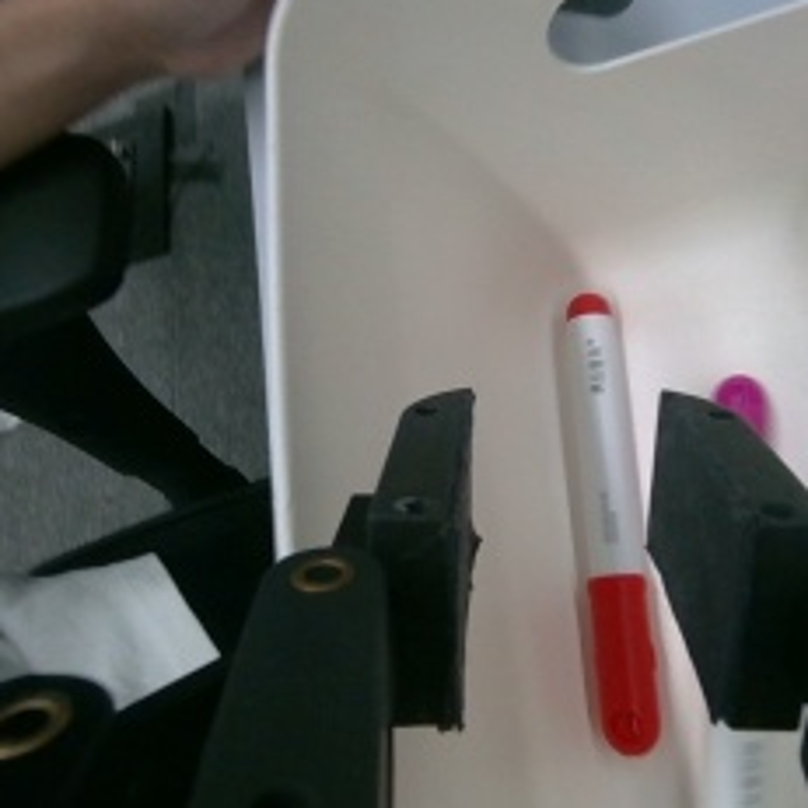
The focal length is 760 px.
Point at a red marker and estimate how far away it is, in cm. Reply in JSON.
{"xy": [596, 351], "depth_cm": 23.6}
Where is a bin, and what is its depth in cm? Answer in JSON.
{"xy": [676, 176], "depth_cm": 22.9}
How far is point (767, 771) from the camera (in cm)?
20.0
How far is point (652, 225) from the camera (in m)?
0.244
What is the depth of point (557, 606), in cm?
21.2
